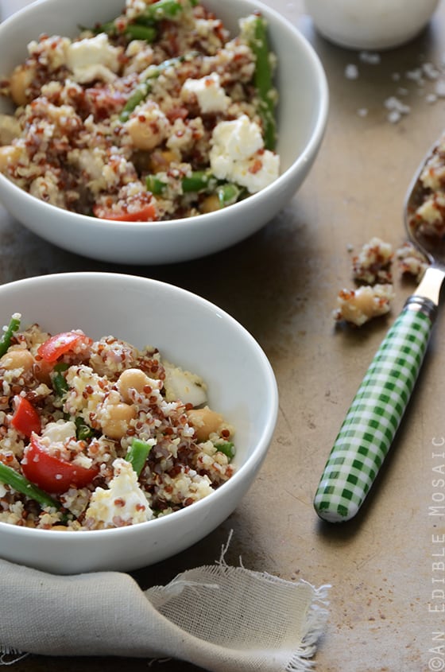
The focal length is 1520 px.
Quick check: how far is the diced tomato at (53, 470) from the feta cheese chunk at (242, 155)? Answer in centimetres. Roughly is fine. 17 centimetres
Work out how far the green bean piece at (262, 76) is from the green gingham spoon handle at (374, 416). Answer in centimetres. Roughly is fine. 18 centimetres
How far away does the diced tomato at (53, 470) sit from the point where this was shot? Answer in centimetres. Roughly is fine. 50 centimetres
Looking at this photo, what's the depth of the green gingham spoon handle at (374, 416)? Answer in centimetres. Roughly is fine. 55 centimetres
